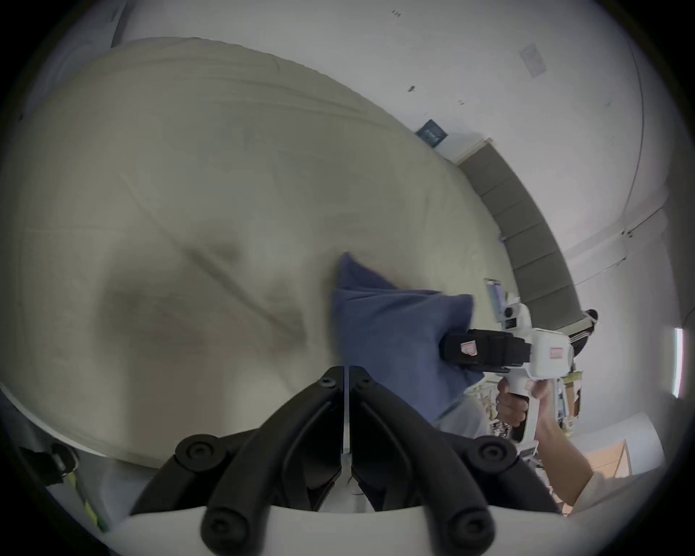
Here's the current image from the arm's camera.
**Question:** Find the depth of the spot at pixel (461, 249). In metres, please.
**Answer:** approx. 0.427 metres

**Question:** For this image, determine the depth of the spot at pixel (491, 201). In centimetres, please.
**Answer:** approx. 90.3 centimetres

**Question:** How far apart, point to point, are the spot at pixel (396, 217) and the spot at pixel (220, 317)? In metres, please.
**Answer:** approx. 0.280 metres

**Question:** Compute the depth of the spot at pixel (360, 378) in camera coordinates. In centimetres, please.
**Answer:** approx. 8.7 centimetres

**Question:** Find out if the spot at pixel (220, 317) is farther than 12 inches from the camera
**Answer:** nope

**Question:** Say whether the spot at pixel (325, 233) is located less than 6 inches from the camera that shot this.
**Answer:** nope

